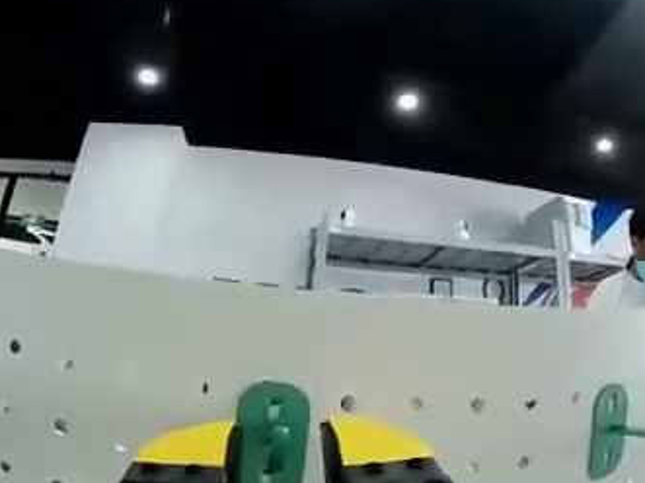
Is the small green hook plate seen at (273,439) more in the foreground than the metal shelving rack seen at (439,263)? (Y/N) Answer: Y
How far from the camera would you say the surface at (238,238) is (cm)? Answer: 260.6
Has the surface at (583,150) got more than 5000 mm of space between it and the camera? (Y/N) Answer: N
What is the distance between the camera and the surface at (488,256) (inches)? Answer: 93.4
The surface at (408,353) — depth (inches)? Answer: 5.7
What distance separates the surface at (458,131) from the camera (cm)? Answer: 284.8
